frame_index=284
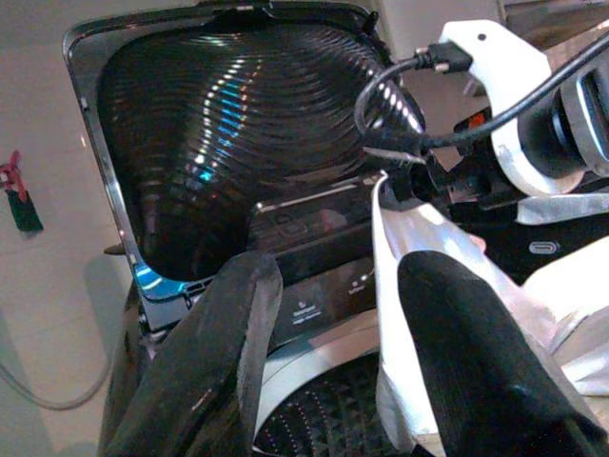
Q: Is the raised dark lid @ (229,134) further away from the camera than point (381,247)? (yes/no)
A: Yes
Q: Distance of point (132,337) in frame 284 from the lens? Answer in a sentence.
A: From where the picture was taken, point (132,337) in frame 284 is about 40.4cm away.
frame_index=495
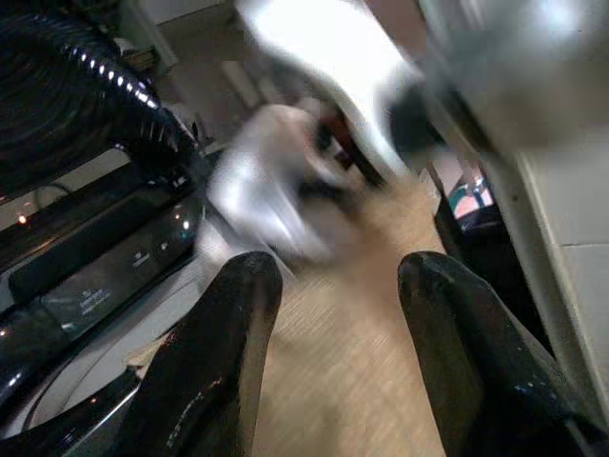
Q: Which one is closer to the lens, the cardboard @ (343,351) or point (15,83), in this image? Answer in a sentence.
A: Of the cardboard @ (343,351) and point (15,83), nearest the camera position is the cardboard @ (343,351).
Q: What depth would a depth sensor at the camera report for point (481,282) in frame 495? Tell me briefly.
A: Point (481,282) in frame 495 lies at roughly 7.7cm from the camera.
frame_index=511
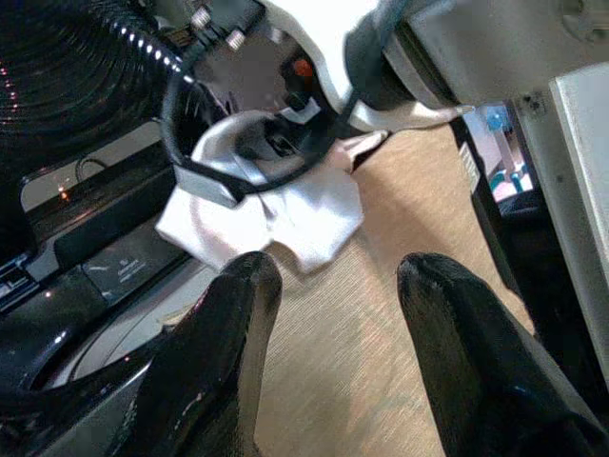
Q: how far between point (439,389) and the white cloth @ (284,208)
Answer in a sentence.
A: Taking depth into account, point (439,389) and the white cloth @ (284,208) are 15.6cm apart.
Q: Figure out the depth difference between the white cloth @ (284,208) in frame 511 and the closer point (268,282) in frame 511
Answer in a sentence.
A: The front-to-back separation from point (268,282) in frame 511 back to the white cloth @ (284,208) in frame 511 is 13.3cm.
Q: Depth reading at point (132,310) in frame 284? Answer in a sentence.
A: Relative to the camera, point (132,310) in frame 284 sits at a depth of 45.4cm.
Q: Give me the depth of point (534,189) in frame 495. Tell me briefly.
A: Point (534,189) in frame 495 appears at a camera distance of 47.1cm.
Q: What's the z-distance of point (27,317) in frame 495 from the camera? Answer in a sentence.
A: From where the picture was taken, point (27,317) in frame 495 is about 49.9cm away.
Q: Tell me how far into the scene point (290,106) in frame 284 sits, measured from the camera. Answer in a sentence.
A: From where the picture was taken, point (290,106) in frame 284 is about 50.4cm away.
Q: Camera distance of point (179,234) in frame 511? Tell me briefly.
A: From the lens, point (179,234) in frame 511 is about 20.8cm away.
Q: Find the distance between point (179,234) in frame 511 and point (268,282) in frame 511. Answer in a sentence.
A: A string stretched from point (179,234) in frame 511 to point (268,282) in frame 511 would measure 13.1cm.
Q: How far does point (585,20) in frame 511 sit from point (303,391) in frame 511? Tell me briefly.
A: Straight-line distance, point (303,391) in frame 511 to point (585,20) in frame 511: 21.7cm.
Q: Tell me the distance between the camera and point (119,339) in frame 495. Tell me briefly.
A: Point (119,339) in frame 495 lies at roughly 63.0cm from the camera.
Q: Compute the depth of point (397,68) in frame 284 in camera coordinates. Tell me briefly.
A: Measured from the camera, point (397,68) in frame 284 is 23.6cm away.
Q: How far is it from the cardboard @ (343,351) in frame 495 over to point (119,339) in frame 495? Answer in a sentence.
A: The cardboard @ (343,351) in frame 495 and point (119,339) in frame 495 sit about 49.3cm from each other.
